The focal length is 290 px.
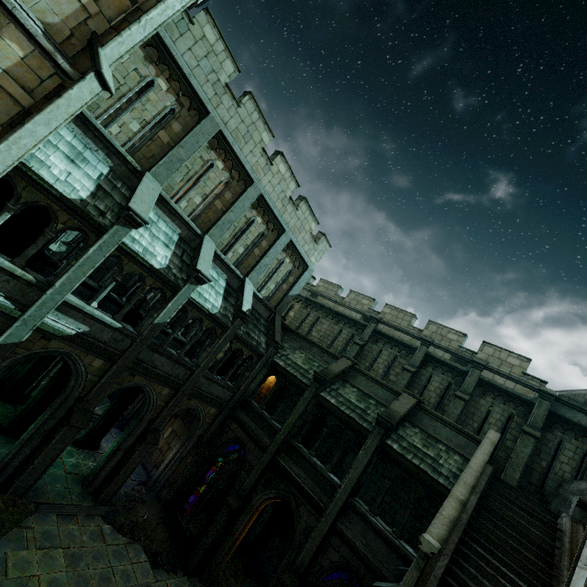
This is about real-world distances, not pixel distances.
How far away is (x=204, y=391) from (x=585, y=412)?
16986mm

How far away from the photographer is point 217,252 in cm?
1346

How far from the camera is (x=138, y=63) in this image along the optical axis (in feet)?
31.1

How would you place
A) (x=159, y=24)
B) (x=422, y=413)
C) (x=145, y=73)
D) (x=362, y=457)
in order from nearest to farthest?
1. (x=159, y=24)
2. (x=145, y=73)
3. (x=362, y=457)
4. (x=422, y=413)

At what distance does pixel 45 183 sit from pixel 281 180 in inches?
371

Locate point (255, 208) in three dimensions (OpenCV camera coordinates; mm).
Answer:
(-1857, -4139, 14320)

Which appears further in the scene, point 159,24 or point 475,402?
point 475,402

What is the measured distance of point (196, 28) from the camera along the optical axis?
10070mm

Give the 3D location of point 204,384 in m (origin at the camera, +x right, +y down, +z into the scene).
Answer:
(-4.24, 4.33, 13.93)

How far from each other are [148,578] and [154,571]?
54 cm

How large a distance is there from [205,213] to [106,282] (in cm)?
662

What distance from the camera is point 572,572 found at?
388cm

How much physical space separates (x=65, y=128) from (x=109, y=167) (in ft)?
4.72

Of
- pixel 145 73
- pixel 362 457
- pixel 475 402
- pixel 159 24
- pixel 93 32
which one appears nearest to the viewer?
pixel 93 32

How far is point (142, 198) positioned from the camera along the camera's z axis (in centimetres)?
982

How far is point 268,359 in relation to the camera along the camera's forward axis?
52.9 ft

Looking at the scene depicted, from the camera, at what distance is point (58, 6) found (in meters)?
6.27

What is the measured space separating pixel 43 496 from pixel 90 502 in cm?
176

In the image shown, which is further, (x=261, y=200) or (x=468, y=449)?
(x=261, y=200)

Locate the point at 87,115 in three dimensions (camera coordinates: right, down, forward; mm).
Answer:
(-6232, -5399, 8883)

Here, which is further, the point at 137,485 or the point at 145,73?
the point at 137,485

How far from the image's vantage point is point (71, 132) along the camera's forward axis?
28.6 ft

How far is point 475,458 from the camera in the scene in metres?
9.69
